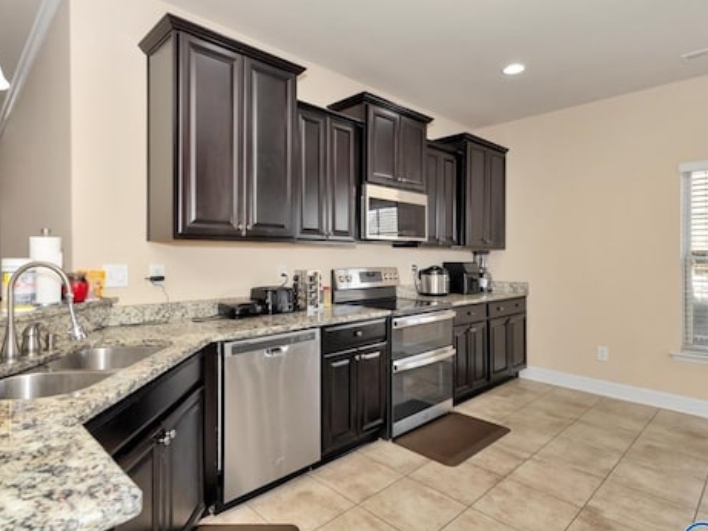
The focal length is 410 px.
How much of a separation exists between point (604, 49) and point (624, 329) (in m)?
2.40

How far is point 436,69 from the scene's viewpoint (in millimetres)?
3282

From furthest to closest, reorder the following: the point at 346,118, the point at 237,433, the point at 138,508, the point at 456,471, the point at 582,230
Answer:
the point at 582,230, the point at 346,118, the point at 456,471, the point at 237,433, the point at 138,508

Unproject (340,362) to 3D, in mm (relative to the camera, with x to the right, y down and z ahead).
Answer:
(-87, 596, 2548)

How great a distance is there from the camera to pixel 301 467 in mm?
2371

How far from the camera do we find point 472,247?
420 centimetres

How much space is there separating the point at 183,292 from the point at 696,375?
4050mm

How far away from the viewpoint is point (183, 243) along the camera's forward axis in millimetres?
2535

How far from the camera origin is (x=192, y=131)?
2.14 meters

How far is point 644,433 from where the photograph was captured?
10.1 feet

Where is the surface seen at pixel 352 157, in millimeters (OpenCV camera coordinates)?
(-13, -823, 3067)

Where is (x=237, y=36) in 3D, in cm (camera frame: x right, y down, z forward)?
(-81, -159, 276)

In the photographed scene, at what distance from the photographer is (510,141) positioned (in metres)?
4.54

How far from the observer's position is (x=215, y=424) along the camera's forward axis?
201 cm

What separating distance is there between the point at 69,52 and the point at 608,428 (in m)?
4.25

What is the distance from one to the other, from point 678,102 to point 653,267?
1.42 metres

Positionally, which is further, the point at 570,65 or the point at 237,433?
the point at 570,65

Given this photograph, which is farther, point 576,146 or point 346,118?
point 576,146

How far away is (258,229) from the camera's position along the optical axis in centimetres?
243

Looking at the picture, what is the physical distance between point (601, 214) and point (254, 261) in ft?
10.7

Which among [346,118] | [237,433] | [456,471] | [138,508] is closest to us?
[138,508]

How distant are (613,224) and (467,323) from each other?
1686mm

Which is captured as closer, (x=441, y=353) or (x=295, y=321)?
(x=295, y=321)
